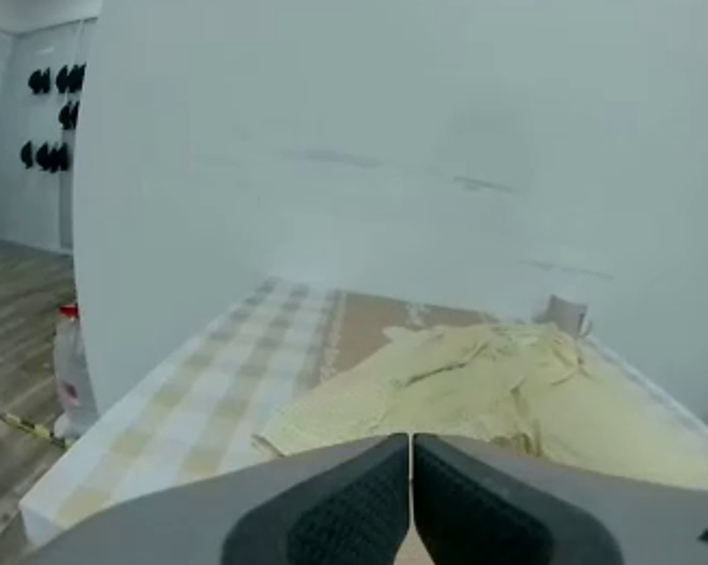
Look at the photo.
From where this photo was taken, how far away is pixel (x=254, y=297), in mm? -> 618
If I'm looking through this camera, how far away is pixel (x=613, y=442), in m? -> 0.292
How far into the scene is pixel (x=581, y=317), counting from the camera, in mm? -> 566
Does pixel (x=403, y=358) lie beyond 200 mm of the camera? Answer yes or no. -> Yes
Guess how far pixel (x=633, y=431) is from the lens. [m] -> 0.310
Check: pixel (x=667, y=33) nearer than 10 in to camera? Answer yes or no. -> No
